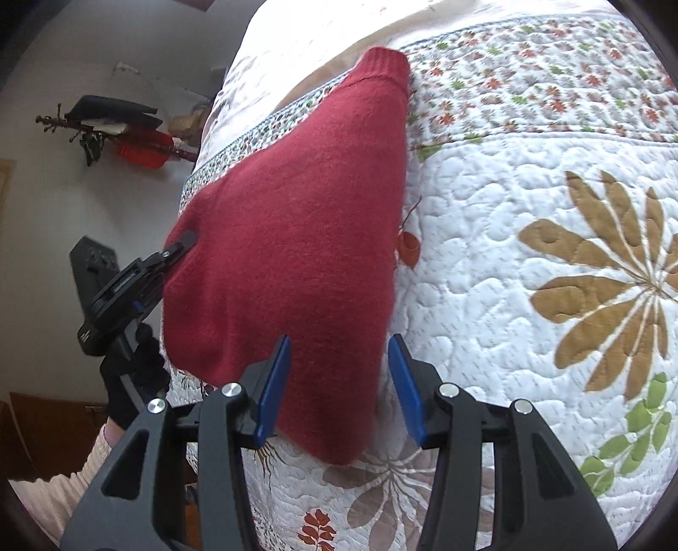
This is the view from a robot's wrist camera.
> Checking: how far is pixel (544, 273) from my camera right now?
about 0.117 meters
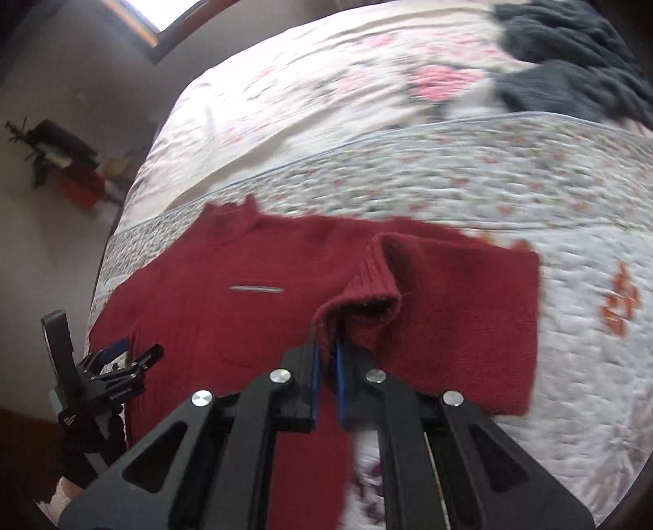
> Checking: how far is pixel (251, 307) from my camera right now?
about 0.304 meters
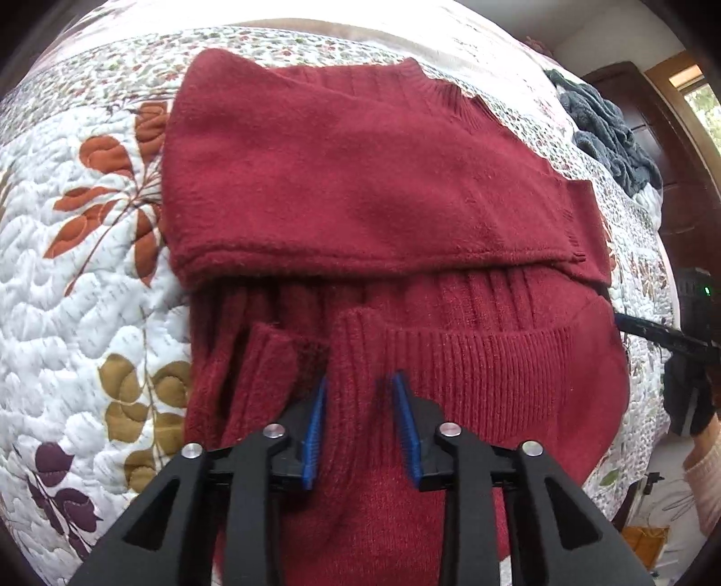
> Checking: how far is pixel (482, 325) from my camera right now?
about 0.157 meters
